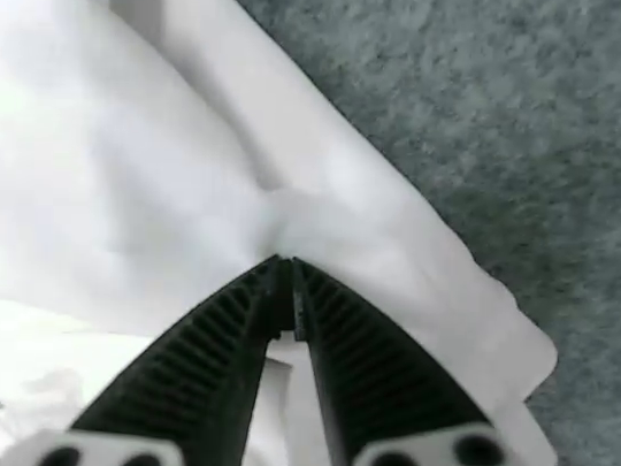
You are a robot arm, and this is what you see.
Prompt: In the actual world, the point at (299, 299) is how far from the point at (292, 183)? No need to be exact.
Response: About 3 centimeters.

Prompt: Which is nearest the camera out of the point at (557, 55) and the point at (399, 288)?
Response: The point at (557, 55).

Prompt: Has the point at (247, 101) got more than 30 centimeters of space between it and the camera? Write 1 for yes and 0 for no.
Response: 0

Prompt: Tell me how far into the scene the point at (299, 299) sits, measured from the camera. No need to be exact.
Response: About 12 centimeters.

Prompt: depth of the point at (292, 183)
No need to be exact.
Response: About 13 centimeters.

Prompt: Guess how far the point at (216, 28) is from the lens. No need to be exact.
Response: About 11 centimeters.

